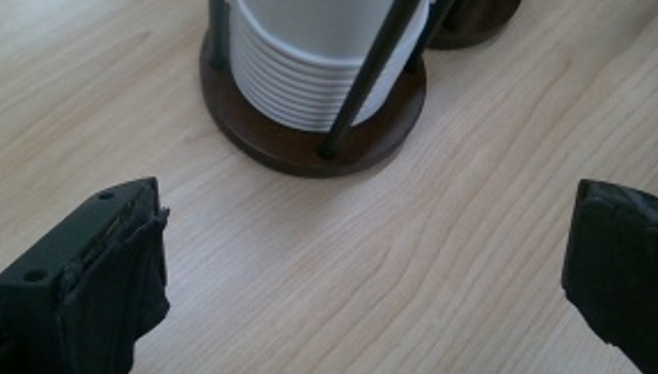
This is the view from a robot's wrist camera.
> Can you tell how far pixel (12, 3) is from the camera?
23.3 cm
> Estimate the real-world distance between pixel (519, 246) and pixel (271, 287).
11.4 cm
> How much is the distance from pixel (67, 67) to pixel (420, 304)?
19.0 cm
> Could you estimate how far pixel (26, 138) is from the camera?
20.8 cm
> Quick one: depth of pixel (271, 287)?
20.1 cm
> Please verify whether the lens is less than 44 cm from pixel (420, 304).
yes
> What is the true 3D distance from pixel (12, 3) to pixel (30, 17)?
1.2 cm
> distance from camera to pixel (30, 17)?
23.2 cm
